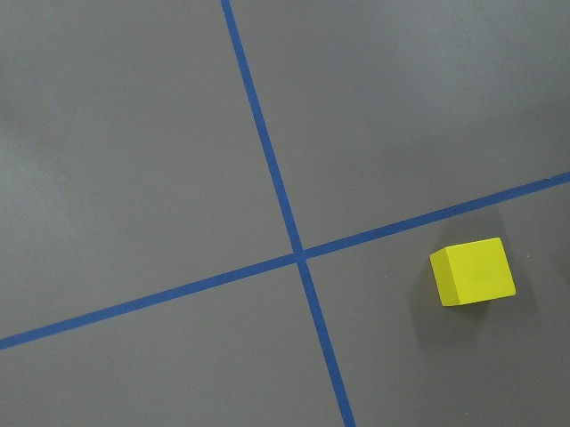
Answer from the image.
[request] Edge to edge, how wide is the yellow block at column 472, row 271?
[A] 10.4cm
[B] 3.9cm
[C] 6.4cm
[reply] [C]
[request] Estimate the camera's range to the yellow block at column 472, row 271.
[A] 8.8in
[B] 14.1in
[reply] [B]
